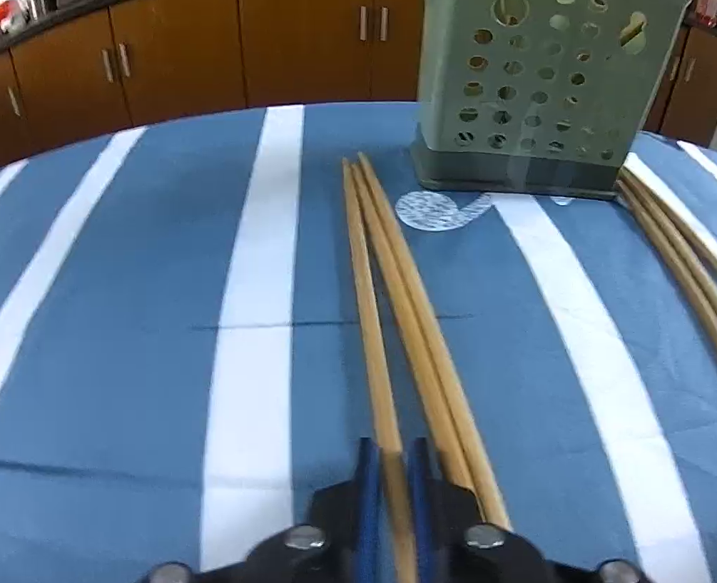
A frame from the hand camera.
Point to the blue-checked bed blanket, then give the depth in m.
I don't see the blue-checked bed blanket anywhere in the frame.
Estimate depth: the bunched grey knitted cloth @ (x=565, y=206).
I'd need a view that shows the bunched grey knitted cloth, and this one doesn't.
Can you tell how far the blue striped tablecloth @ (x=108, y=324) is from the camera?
Estimated at 0.166 m.
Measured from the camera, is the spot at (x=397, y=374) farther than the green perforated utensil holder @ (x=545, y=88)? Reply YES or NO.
NO
